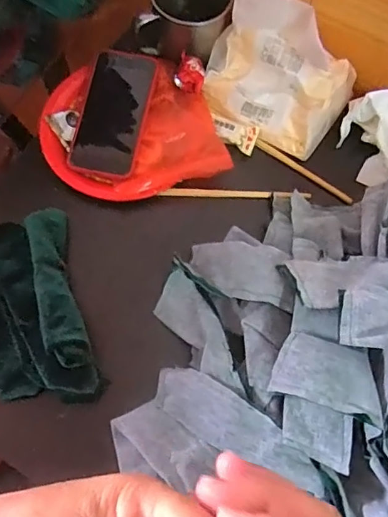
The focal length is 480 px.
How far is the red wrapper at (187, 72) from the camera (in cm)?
50.2
